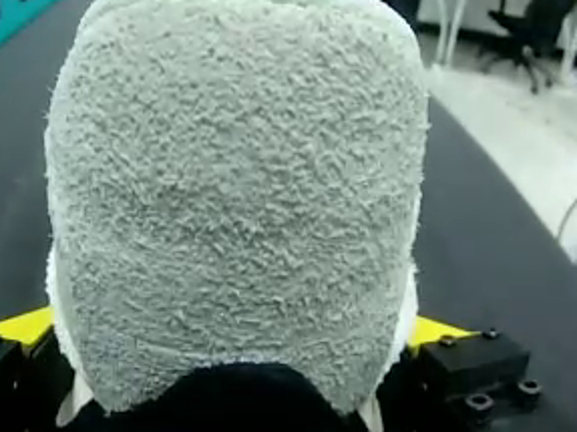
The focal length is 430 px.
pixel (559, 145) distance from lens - 2056 mm.
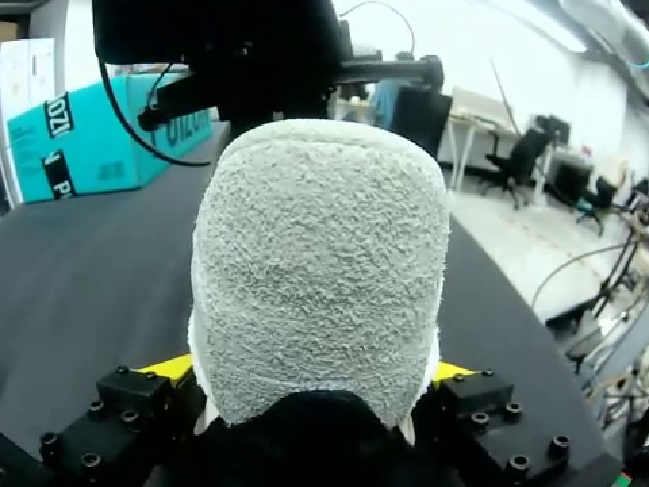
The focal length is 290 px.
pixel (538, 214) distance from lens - 2580 mm.
